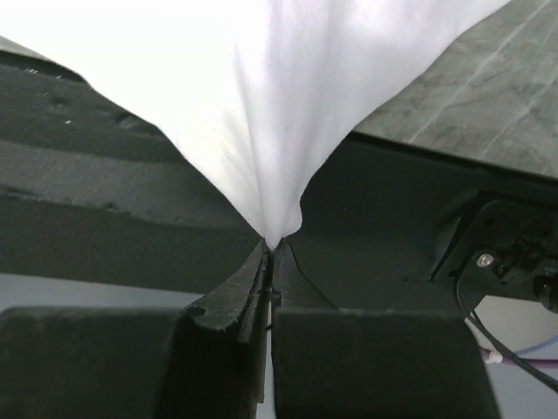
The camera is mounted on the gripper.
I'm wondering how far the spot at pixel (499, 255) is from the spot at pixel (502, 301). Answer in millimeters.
about 56 millimetres
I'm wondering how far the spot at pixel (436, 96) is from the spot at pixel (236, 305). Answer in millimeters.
about 137 millimetres
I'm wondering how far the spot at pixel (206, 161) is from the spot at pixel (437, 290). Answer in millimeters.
about 177 millimetres
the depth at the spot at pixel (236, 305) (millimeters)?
about 80 millimetres
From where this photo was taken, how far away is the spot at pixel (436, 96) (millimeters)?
about 160 millimetres
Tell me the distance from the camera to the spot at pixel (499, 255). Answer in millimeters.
about 212 millimetres
